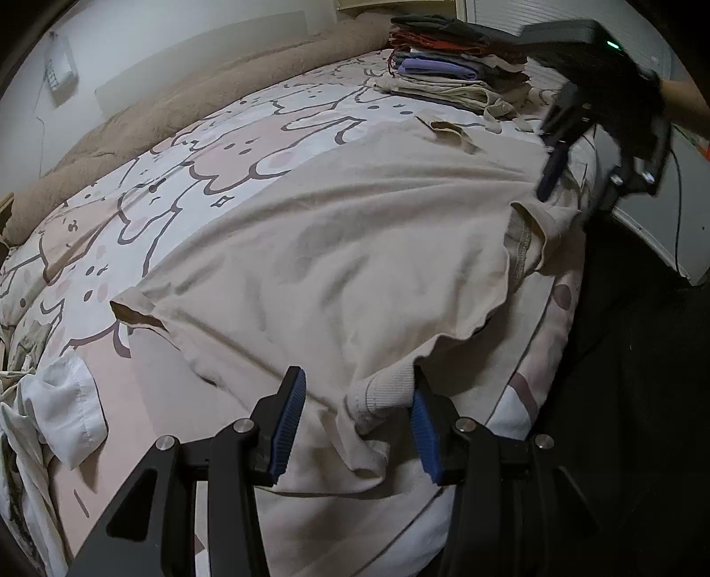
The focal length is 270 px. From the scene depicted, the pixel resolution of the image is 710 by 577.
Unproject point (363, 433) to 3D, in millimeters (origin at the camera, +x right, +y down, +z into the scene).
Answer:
(6, 65, 125)

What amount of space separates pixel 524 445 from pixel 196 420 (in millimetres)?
180

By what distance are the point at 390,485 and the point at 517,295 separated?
0.15 metres

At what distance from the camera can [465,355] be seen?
0.15 m

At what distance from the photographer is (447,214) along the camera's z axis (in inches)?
8.43

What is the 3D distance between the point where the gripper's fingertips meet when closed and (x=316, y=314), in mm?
57

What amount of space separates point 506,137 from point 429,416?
1.379 feet

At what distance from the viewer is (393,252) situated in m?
0.20

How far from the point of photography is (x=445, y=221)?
21.1 centimetres

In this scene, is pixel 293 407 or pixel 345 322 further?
pixel 345 322

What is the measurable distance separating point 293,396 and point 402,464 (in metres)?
0.07

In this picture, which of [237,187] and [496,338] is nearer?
[496,338]

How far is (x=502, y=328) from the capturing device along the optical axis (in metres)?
0.16

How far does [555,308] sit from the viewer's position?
6.48 inches

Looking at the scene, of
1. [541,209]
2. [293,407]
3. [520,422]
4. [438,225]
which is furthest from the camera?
[438,225]

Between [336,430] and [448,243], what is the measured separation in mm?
153

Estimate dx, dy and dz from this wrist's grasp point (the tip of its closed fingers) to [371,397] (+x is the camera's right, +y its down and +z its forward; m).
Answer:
(0.009, 0.006, -0.017)

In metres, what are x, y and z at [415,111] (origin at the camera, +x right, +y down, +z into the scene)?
(0.121, -0.364, 0.412)

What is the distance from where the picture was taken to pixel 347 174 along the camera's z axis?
275 millimetres

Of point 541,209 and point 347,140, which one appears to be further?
point 347,140

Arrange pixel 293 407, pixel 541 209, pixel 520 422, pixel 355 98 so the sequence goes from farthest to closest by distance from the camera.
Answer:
pixel 355 98 > pixel 541 209 > pixel 520 422 > pixel 293 407

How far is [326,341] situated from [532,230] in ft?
0.58

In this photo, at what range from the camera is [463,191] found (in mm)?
218

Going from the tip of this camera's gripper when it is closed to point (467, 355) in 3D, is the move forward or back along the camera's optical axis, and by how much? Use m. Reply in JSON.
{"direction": "forward", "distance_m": 0.022}

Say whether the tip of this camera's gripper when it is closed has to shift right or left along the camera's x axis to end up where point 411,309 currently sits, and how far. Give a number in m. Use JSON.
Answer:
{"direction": "right", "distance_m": 0.037}

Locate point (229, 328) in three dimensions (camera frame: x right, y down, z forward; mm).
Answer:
(-85, 18, 176)

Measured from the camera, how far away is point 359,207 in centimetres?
22.3
